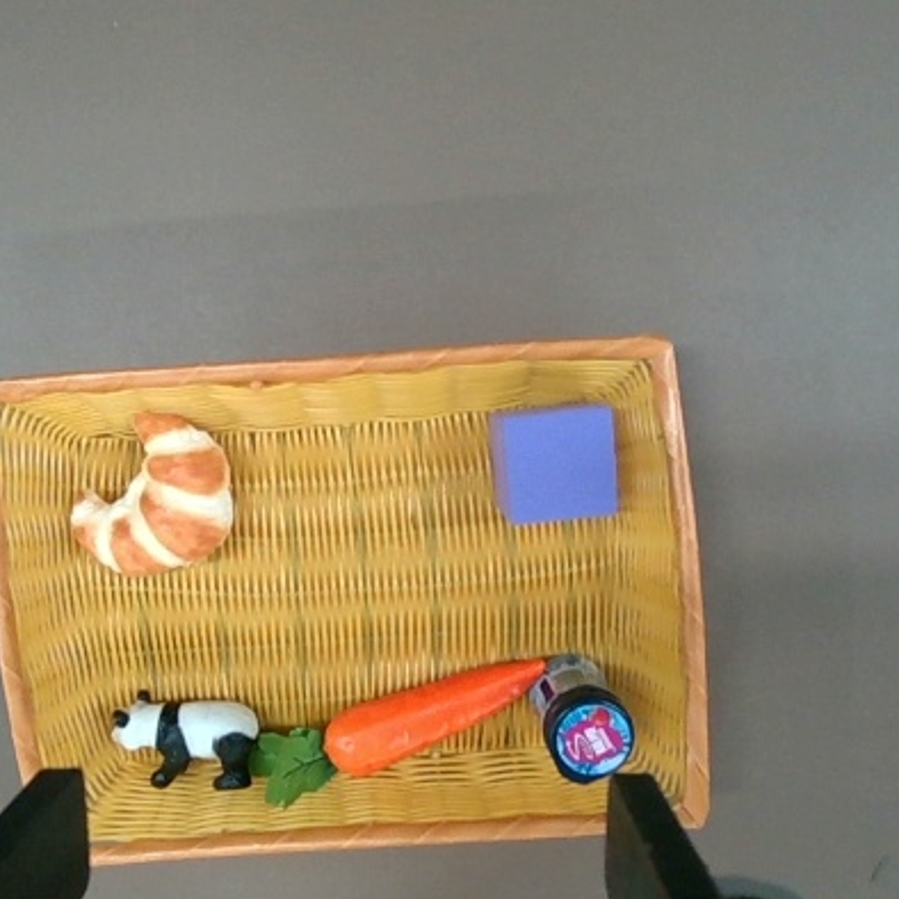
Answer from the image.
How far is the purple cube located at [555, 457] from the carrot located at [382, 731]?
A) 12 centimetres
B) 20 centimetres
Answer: B) 20 centimetres
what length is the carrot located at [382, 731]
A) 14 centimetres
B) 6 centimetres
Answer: A) 14 centimetres
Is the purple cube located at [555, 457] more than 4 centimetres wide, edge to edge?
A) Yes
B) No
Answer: A) Yes
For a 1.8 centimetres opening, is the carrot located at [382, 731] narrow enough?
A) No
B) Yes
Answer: A) No
